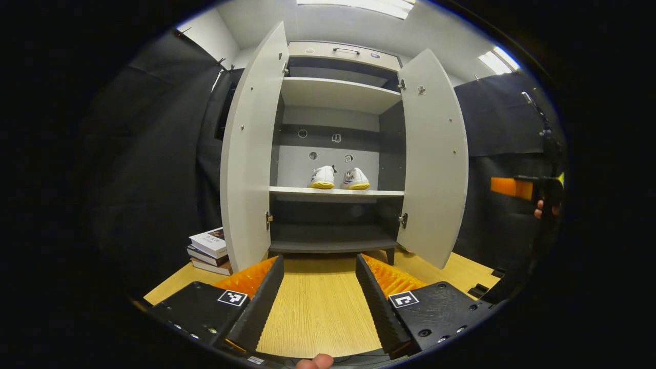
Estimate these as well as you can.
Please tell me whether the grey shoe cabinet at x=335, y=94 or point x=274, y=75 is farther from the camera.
The grey shoe cabinet at x=335, y=94
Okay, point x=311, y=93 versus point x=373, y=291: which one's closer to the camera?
Point x=373, y=291
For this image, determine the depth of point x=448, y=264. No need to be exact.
0.50 meters
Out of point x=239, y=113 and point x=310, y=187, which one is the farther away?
Point x=310, y=187
